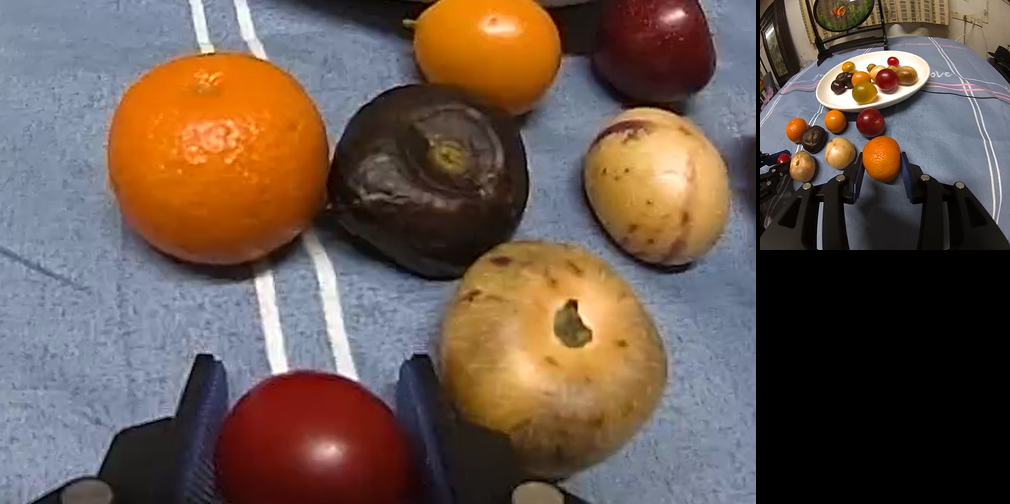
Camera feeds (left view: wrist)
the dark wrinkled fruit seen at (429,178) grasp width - 4.4 centimeters
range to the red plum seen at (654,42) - 17.3 centimeters
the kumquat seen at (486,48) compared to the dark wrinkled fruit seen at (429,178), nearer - the dark wrinkled fruit
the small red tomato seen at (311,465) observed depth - 9.6 centimeters
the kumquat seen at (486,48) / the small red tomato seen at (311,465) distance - 11.3 centimeters
